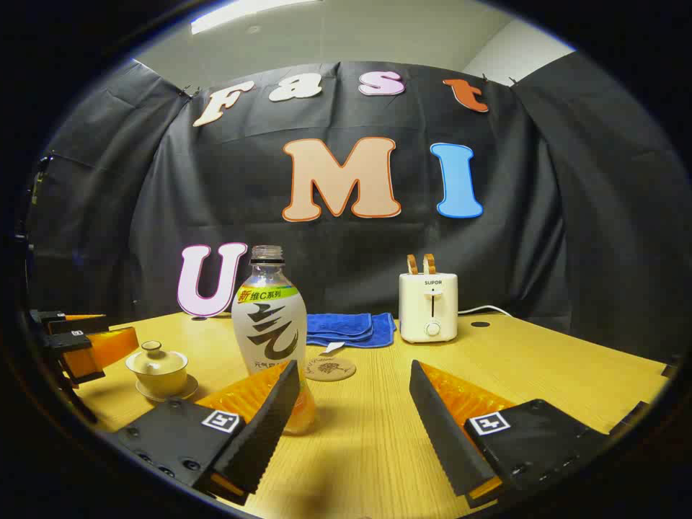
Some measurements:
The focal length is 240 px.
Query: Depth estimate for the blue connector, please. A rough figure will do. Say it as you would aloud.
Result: No blue connector in view.
Query: Any coaster in view?
Result: Yes.
Query: Locate the white toaster with one point.
Result: column 429, row 305
Query: depth of the bottle
A rough figure will do. Say it as you would aloud.
Result: Sixteen centimetres.
